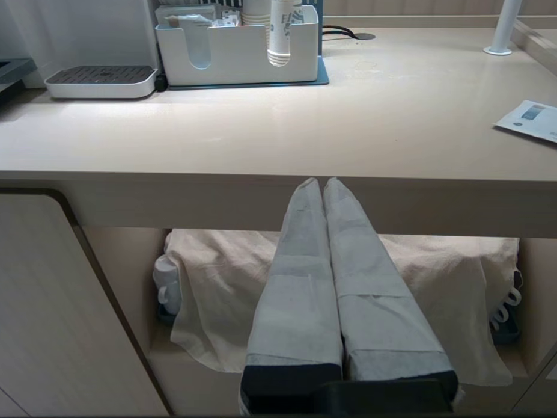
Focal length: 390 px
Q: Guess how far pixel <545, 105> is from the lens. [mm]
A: approx. 609 mm
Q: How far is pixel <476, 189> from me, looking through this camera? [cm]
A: approx. 47.8 cm
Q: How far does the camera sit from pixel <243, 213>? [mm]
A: approx. 536 mm
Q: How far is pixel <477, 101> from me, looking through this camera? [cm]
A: approx. 63.6 cm
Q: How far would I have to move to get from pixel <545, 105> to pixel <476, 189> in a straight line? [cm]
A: approx. 26.2 cm
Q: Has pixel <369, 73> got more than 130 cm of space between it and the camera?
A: no
